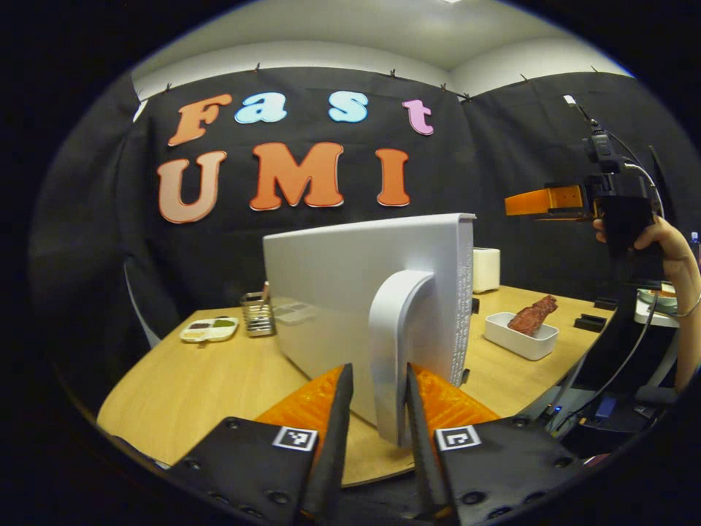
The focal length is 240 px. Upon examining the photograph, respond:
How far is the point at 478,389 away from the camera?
0.247 metres

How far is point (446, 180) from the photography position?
109.4 cm

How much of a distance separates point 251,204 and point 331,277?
0.766 meters

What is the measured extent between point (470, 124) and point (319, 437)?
172.8cm

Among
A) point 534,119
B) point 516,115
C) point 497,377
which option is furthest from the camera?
point 516,115

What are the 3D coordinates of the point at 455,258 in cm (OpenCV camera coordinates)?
(5.4, -0.3, 11.3)

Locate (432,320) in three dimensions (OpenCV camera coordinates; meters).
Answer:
(0.048, 0.038, 0.127)

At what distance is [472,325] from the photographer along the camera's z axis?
18.66 inches

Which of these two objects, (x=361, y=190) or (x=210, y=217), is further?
(x=361, y=190)

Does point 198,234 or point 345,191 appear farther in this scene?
point 345,191

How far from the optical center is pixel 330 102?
866 millimetres

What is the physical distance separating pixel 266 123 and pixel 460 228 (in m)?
1.045

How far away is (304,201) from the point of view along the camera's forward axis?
0.885 metres

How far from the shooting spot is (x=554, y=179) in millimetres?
770

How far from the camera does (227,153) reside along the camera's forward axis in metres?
0.762

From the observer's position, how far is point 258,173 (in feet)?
2.661

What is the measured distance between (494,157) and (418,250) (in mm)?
1431

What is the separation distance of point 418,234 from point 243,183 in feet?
2.894

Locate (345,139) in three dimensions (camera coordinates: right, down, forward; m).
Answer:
(-0.037, -0.618, 0.906)

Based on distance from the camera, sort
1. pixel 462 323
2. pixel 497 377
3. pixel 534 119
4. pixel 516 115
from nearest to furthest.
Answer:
pixel 462 323 < pixel 497 377 < pixel 534 119 < pixel 516 115

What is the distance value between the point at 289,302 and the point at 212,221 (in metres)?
0.703

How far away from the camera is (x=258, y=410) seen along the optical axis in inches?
9.52

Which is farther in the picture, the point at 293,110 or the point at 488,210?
the point at 488,210
